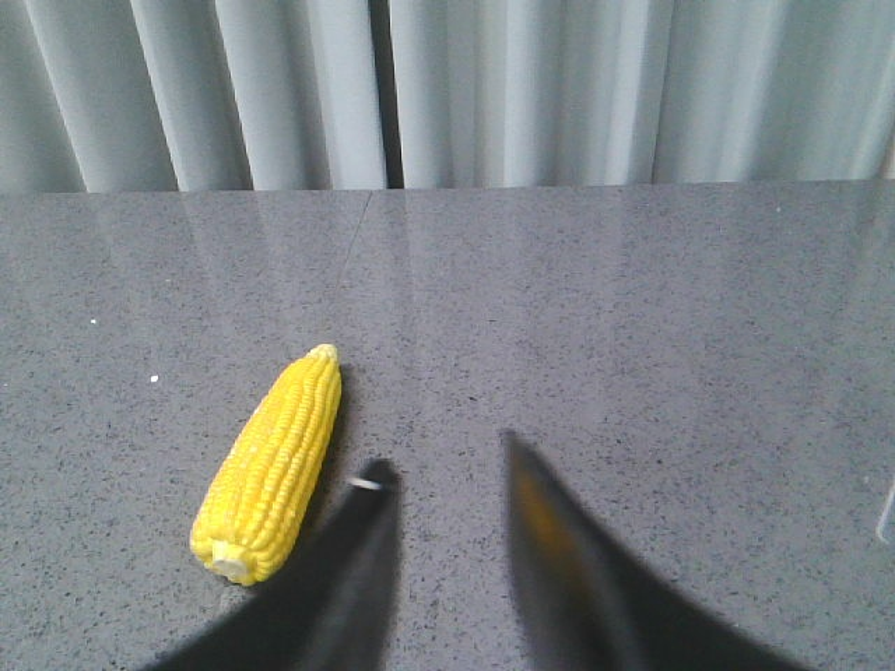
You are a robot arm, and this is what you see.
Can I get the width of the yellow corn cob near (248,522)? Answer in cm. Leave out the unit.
4.8
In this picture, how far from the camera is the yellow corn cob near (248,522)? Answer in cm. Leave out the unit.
33.5
